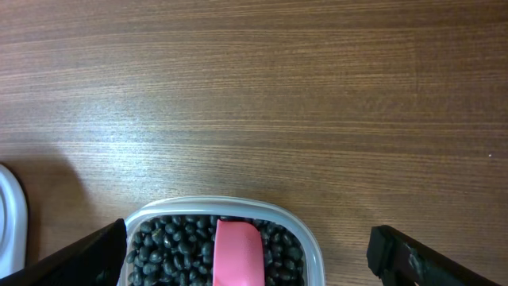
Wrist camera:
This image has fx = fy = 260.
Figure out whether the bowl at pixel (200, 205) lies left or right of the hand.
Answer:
left
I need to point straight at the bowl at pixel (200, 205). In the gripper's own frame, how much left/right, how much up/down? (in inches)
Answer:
1.5 inches left, then 2.1 inches down
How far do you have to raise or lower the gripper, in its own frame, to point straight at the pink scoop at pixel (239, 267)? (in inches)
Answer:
3.2 inches down
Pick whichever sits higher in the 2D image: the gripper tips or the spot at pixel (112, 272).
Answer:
the gripper tips
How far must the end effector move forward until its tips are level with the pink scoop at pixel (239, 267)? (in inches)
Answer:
2.1 inches
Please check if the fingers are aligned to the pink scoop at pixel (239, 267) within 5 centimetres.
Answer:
no
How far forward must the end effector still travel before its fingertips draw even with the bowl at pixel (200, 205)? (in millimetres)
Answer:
84 millimetres
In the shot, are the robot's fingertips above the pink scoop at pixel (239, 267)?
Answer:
yes
